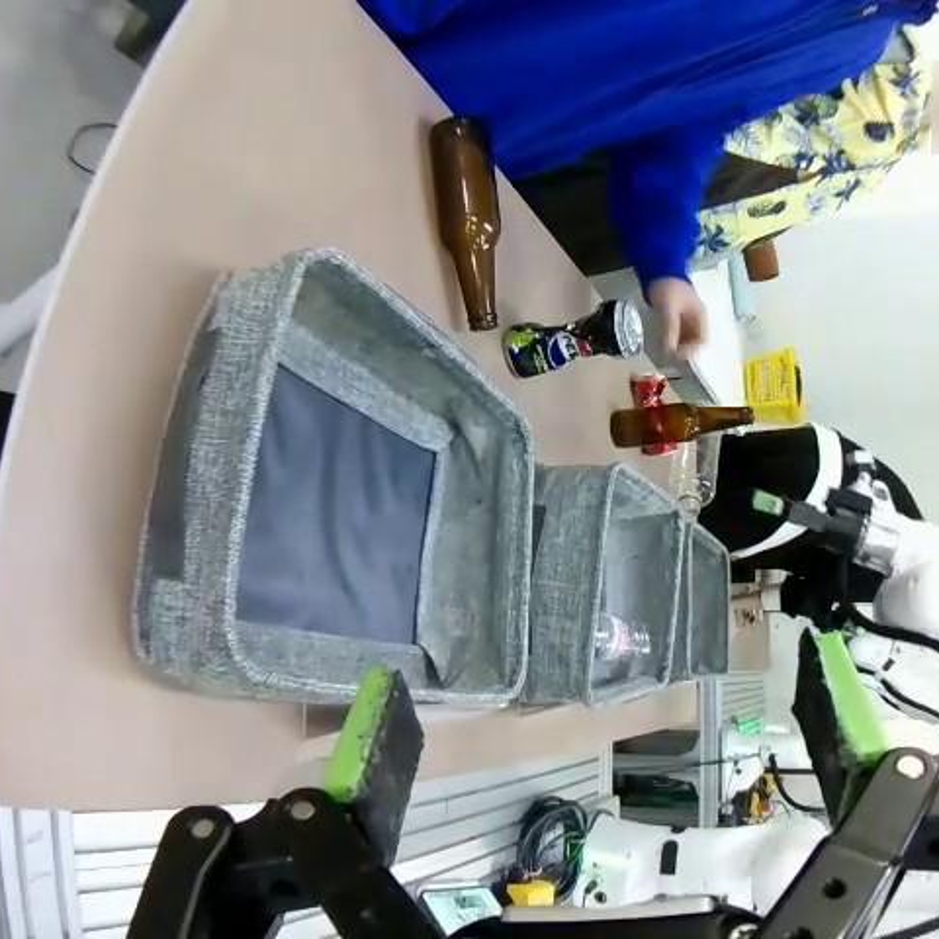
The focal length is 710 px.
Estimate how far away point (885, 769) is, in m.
0.090
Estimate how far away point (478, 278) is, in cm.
58.8
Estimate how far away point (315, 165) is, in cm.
44.0
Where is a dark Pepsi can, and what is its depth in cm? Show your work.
Location: (576, 343)
Edge pixels: (503, 353), (643, 323)
Span in pixels = sqrt((643 - 503)^2 + (353 - 323)^2) = 143 px
Actual span: about 13.9 cm
Depth = focal length * actual span / span in pixels = 710 * 13.9 / 143 = 69.0 cm
